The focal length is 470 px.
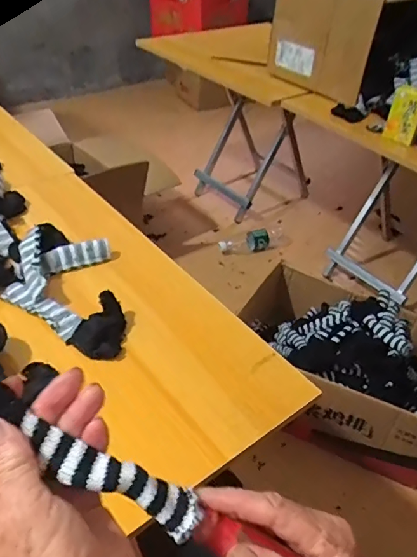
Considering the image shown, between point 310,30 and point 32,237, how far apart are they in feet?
2.818

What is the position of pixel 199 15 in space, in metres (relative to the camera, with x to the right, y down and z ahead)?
(-0.038, -1.183, 2.208)

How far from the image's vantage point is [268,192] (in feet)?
6.277

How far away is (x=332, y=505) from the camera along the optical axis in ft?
3.078

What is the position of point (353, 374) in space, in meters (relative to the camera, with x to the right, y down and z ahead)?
(0.298, 0.197, 0.953)

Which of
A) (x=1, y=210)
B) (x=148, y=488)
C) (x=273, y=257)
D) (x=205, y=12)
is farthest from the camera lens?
(x=205, y=12)

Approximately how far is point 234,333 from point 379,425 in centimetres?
48.0

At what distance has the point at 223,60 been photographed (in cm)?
143.4

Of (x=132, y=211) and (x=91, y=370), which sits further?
(x=132, y=211)

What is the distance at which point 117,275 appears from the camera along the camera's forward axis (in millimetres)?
651

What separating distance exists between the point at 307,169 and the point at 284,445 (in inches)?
40.60

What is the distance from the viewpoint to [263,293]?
1.211m

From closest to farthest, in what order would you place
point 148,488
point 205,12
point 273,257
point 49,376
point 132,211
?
point 148,488, point 49,376, point 132,211, point 273,257, point 205,12

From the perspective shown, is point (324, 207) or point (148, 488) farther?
point (324, 207)

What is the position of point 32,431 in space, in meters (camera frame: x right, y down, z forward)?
(-0.094, 0.082, 0.250)

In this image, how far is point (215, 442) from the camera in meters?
0.461

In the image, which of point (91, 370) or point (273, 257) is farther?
point (273, 257)

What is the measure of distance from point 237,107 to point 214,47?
0.289m

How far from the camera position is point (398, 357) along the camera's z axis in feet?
3.070

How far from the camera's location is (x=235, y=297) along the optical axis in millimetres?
1406

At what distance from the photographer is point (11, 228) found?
2.347ft

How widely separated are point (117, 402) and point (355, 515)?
2.264 feet

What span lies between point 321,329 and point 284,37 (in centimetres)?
74.2
